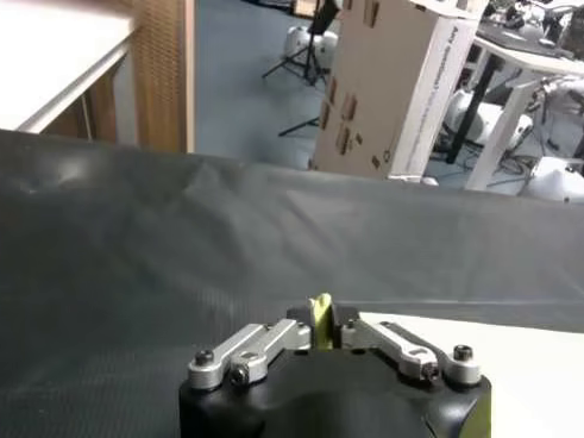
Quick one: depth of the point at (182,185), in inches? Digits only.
12.7
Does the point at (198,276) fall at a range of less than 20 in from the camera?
yes
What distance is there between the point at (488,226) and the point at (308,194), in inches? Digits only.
6.6
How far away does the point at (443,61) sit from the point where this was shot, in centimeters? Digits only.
92.5
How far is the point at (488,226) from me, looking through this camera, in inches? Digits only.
13.7
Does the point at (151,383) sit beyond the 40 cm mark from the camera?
no
